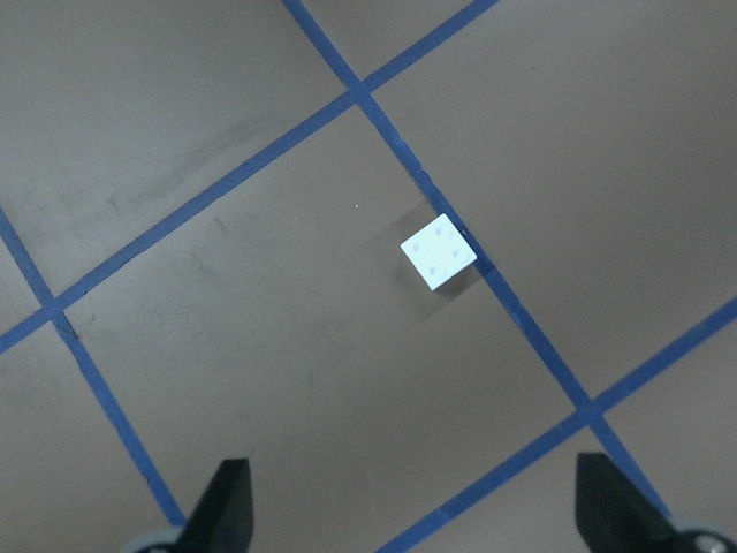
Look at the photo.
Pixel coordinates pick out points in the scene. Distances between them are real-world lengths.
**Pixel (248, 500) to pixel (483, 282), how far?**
Approx. 8.4 in

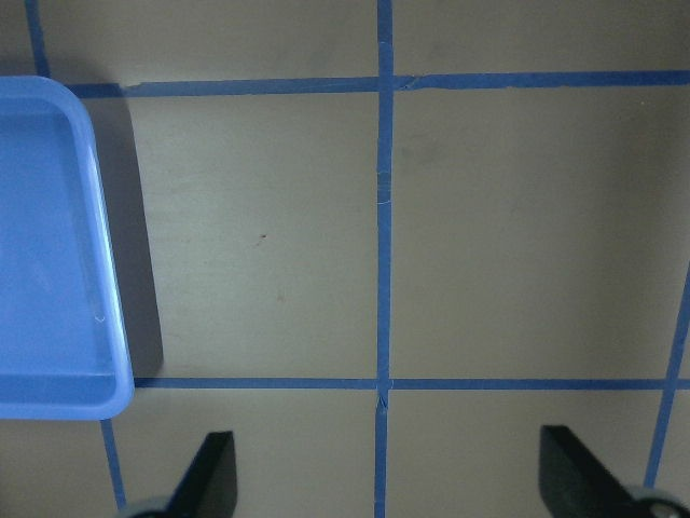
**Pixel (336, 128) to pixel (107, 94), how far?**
Approx. 6.6 in

